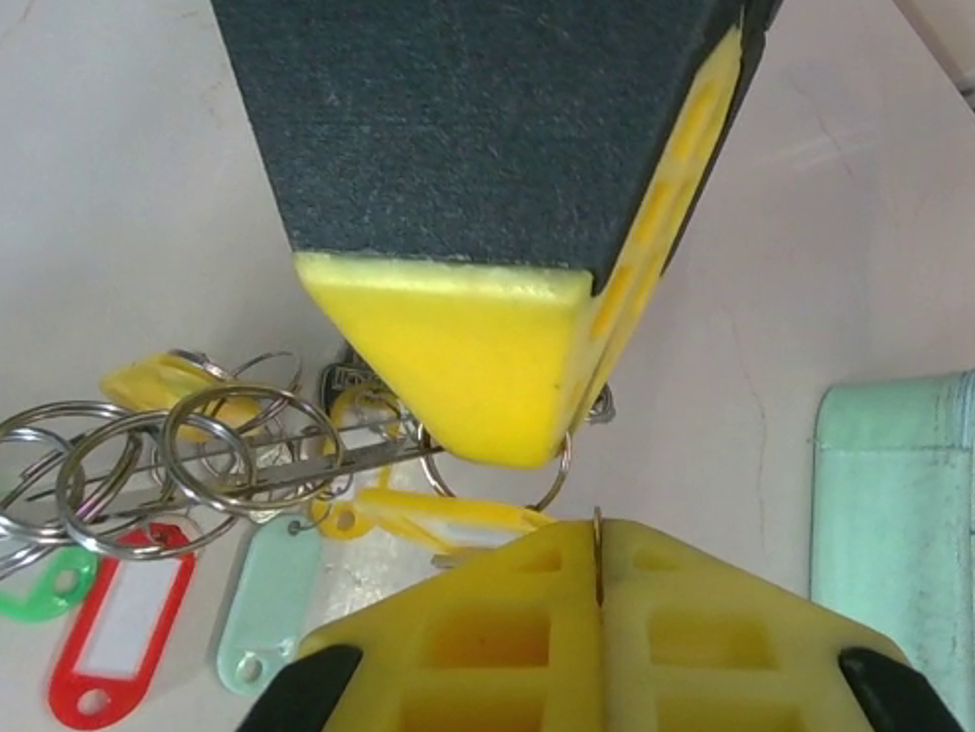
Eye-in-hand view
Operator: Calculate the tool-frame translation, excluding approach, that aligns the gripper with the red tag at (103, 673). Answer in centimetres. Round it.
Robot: 12 centimetres left, then 10 centimetres down
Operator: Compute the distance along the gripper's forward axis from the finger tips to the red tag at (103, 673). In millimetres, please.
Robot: About 56 millimetres
